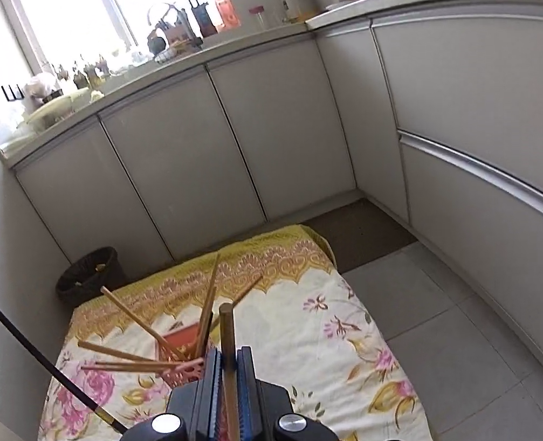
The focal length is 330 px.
Depth estimate for the point at 355,35, please. Reply in plain English. The camera is separated from the point at 355,35 by 83.6 cm.
How far is it from the point at 355,35 over to the floral cloth @ 321,330? Reply in plain English. The point at 355,35 and the floral cloth @ 321,330 are 80.8 cm apart.
Quick one: depth of the floral cloth @ 321,330? Reply in plain English. The floral cloth @ 321,330 lies at roughly 48.6 cm from the camera.
depth of the point at 483,283
Reply in plain English. From the lens, the point at 483,283 is about 70.6 cm away.
How much distance separates the camera from the pink holder @ 180,352? Reply in plain English. In this image, the depth of the pink holder @ 180,352 is roughly 41.3 cm.
Taking depth into account, what's the distance between the point at 316,212 and the pink holder @ 180,352? Reply in plain English. distance from the point at 316,212 to the pink holder @ 180,352 is roughly 103.6 cm
So is the point at 276,131 further from the camera than 200 cm, would you say? No
